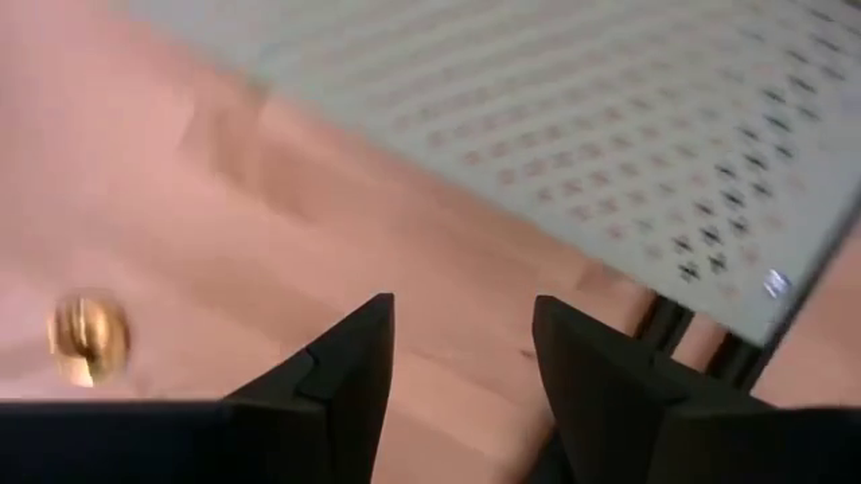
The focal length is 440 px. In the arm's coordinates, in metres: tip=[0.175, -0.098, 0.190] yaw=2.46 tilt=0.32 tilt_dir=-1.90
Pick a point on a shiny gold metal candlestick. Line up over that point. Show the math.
Shiny gold metal candlestick: pixel (88, 327)
Spot straight below the gripper: (475, 248)
Gap right in the image ~ -0.305 m
Gap up in the image ~ -0.066 m
Image right, in the arm's axes = (cos(yaw), sin(yaw)) = (cos(2.46), sin(2.46)) = (-0.777, 0.630)
Image up, in the arm's axes = (-sin(yaw), cos(yaw)) = (-0.630, -0.777)
Move = gap right * image right + gap up * image up = -0.305 * (-0.777, 0.630) + (-0.066) * (-0.630, -0.777) = (0.279, -0.141) m
Goal = tip + move = (0.175, -0.098) + (0.279, -0.141) = (0.454, -0.239) m
Distance to move = sqrt(0.279**2 + (-0.141)**2) = 0.313 m
Lined up before moving (within 0.02 m)? 0.313 >= 0.02, so no
